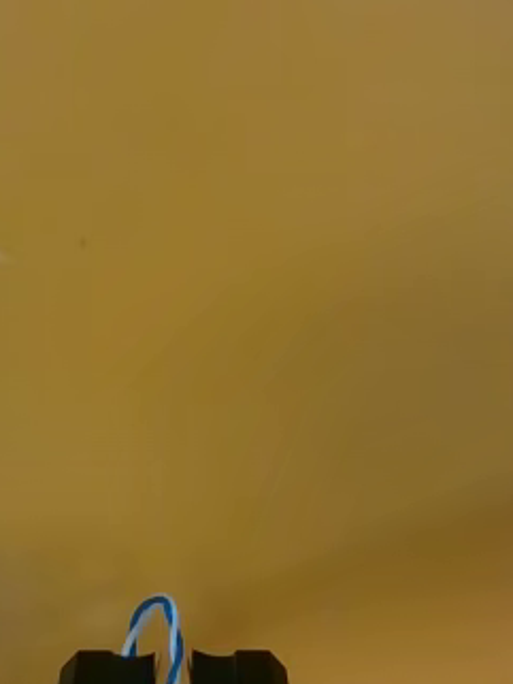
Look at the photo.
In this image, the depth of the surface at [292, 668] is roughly 16.9 cm.
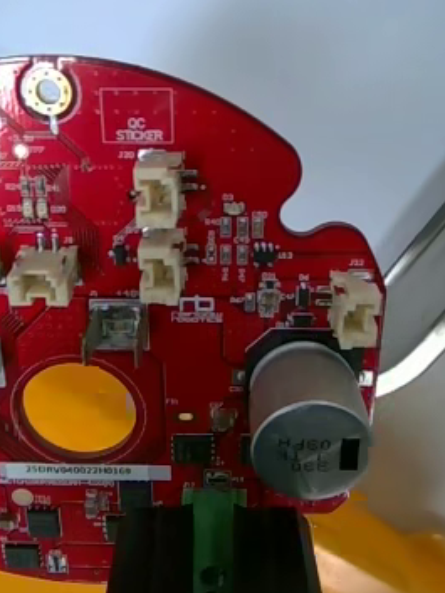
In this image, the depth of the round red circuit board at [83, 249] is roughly 9.6 cm.
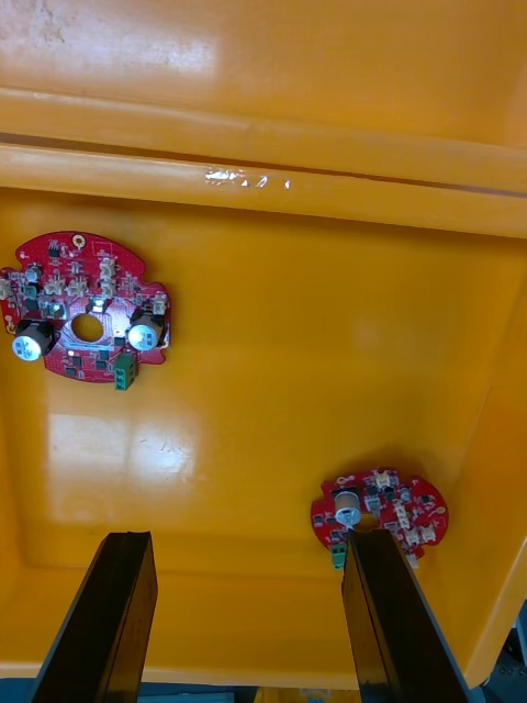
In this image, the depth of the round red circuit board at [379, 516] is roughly 28.8 cm.
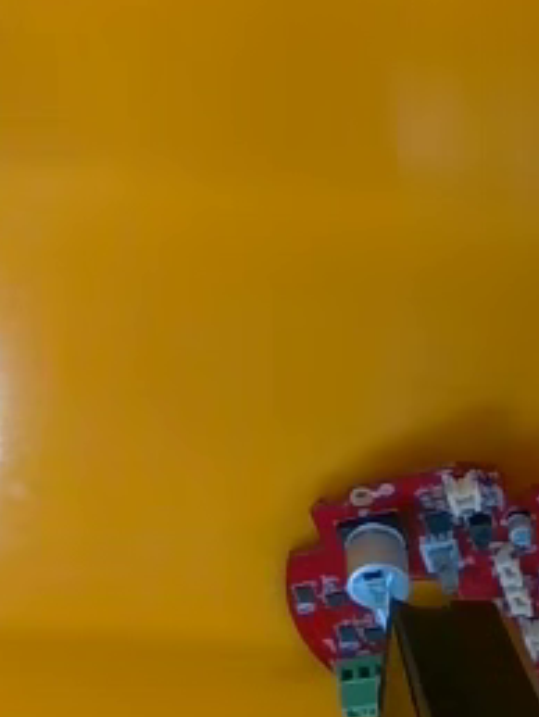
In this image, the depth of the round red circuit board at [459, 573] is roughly 31.4 cm.
